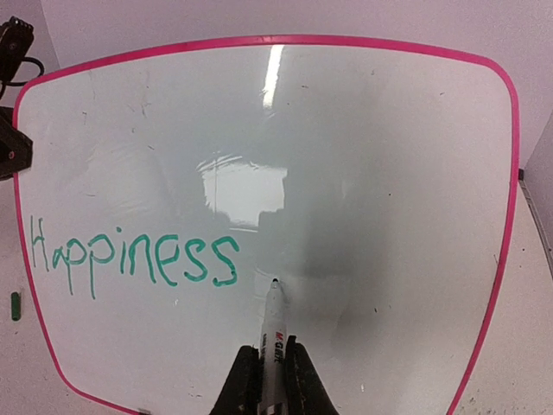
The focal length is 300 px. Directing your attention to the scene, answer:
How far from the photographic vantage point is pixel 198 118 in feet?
0.508

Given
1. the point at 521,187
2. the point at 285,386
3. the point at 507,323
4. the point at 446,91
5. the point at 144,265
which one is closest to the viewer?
the point at 285,386

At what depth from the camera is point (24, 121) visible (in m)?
0.168

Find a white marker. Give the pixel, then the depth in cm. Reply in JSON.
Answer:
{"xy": [274, 332], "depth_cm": 10.0}

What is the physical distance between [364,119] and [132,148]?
0.434 ft

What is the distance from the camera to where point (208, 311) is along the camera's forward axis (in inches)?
6.85

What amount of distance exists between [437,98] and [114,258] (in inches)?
8.59

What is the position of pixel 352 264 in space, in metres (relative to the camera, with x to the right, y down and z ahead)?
(0.045, 0.031, 0.159)

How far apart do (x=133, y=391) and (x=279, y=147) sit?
0.221m

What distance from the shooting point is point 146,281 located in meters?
0.176

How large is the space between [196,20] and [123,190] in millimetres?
446

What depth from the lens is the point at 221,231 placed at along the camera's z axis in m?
0.164

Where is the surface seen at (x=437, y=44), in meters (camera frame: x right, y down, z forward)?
(0.265, -0.259, 0.370)

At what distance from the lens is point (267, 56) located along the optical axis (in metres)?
0.144

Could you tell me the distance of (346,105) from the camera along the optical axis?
14.5 cm

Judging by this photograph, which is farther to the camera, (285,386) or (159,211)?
(159,211)

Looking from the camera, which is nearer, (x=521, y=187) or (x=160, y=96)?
(x=160, y=96)

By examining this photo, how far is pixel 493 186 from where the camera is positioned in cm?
14.1
